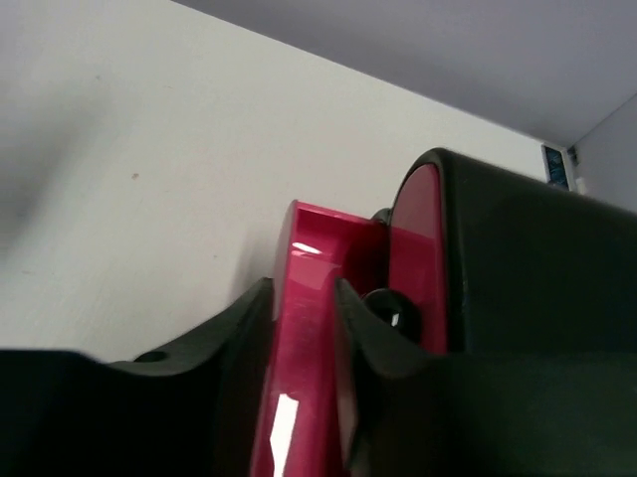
If you measured from the camera, would the black knob at <383, 303> or the spot at pixel <420, 131> be closer? black knob at <383, 303>
Is the spot at pixel <374, 156> more distant from the camera than 0.7 meters? no
What's the z-distance of the spot at pixel <165, 127> from the camera? Answer in m. Roughly is fine. 0.37
the spot at pixel <207, 225> or the spot at pixel <369, 437> nearer to camera spot at pixel <369, 437>
What's the z-distance of the spot at pixel <214, 144> from the camera? Answer in m. Roughly is fine. 0.38
In the actual world, the spot at pixel <374, 156> is how far from the spot at pixel <207, 225>? Answer in m. Roughly is fine. 0.20
distance from the black knob at <383, 303> to the spot at pixel <369, 437>? Answer in m. Roughly is fine. 0.10
the camera and the spot at pixel <550, 35> less than 0.3 meters apart? no
